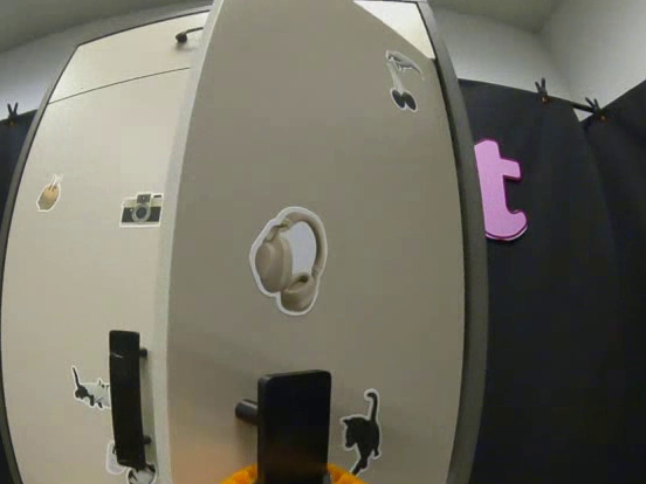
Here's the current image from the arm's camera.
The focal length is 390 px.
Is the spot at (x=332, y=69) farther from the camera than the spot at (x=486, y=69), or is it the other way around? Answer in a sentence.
The spot at (x=486, y=69) is further.
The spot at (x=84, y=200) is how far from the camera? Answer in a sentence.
It's about 35.1cm away.
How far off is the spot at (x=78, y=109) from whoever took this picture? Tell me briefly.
Approximately 38.9cm.
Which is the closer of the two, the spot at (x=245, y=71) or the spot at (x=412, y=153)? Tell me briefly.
Going with the spot at (x=245, y=71).
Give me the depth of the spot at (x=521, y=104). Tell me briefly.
Close to 111.2cm.
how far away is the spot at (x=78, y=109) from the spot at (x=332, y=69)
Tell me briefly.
35.1cm or so.
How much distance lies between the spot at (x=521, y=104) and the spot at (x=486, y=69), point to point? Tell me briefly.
About 75.0cm.
